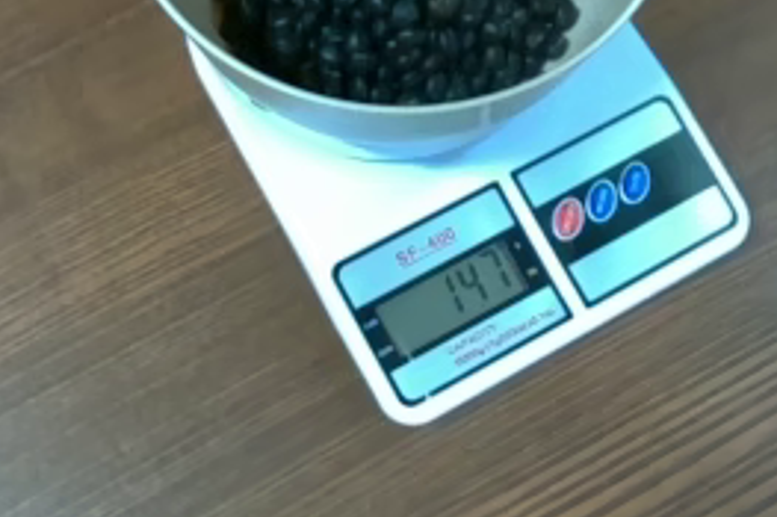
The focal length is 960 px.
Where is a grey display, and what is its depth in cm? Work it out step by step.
Pixel: (477, 285)
Endpoints: (387, 334), (516, 263)
Span in the image = √((516 − 387)² + (334 − 263)²) = 147 px
Actual span ≈ 5.2 cm
Distance from the camera = focal length × actual span ÷ span in the image = 960 × 5.2 ÷ 147 = 34.0 cm
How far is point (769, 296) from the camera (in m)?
0.36
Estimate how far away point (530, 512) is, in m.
0.33
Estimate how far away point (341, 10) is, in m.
0.32
